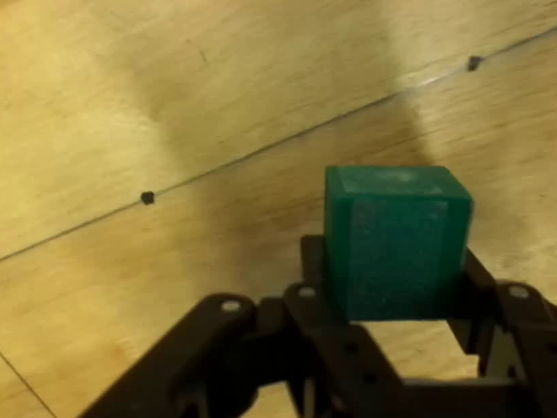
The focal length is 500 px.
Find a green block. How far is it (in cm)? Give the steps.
Pixel: (401, 252)
Opposite edges: (324, 243), (466, 243)
Apparent span = 466 - 324 = 142 px
Real span ≈ 4.0 cm
Distance from the camera = focal length × real span / apparent span = 500 × 4.0 / 142 = 14.1 cm
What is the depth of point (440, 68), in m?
0.181
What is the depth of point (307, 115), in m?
0.188
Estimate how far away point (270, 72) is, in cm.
18.3
